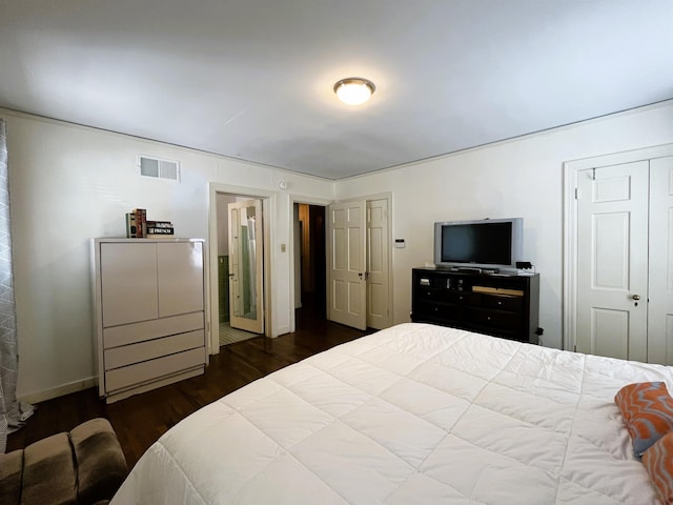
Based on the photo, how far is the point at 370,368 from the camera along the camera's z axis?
150cm

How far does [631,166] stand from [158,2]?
3609 millimetres

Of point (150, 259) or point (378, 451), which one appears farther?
point (150, 259)

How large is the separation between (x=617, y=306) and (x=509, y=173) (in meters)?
1.60

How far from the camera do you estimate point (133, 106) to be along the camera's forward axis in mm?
2322

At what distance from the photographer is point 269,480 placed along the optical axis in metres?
0.79

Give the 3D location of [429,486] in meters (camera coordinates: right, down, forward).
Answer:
(0.24, 0.61, 0.76)

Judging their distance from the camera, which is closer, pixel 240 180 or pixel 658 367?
pixel 658 367

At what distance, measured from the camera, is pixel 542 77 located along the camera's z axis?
2.00 m

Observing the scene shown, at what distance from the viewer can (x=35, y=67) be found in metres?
1.81

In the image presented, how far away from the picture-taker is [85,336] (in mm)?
2760

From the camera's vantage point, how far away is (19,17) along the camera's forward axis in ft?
4.63

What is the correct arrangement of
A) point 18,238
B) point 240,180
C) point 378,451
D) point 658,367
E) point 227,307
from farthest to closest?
point 227,307
point 240,180
point 18,238
point 658,367
point 378,451

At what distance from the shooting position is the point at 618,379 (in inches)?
52.9

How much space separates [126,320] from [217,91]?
6.77ft

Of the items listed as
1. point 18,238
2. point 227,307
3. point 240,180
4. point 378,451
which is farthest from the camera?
point 227,307

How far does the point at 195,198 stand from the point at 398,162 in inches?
104

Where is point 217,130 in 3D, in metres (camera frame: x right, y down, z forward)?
(-1.17, -1.19, 2.85)

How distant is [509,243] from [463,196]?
0.87 metres

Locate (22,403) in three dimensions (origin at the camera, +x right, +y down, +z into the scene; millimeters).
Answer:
(-2520, 1211, 2340)

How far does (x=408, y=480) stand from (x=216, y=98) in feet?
8.36

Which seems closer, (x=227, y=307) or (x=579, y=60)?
(x=579, y=60)

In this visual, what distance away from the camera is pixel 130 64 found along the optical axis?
1.79m
